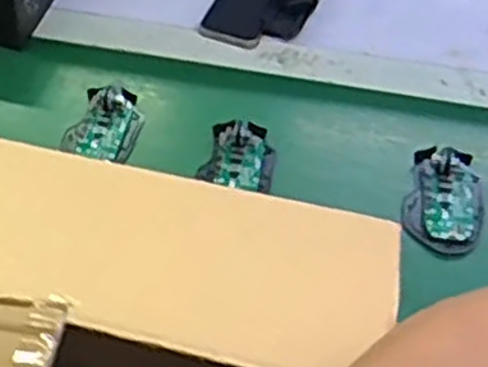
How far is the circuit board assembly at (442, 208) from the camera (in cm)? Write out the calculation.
Edges: (442, 147), (442, 257)
Physical size ≈ 10.8 cm
Size in pixels = 257 - 147 = 110 px
Focal length ≈ 840 px
Depth = focal length · physical size / size in pixels = 840 · 10.8 / 110 = 82.5 cm
